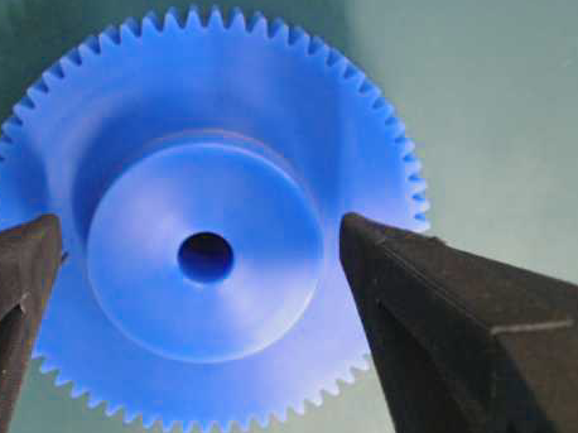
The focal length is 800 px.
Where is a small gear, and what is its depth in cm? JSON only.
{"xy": [203, 259], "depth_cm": 17.9}
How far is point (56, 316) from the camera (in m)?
0.19
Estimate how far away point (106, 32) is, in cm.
17.1
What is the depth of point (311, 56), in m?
0.17
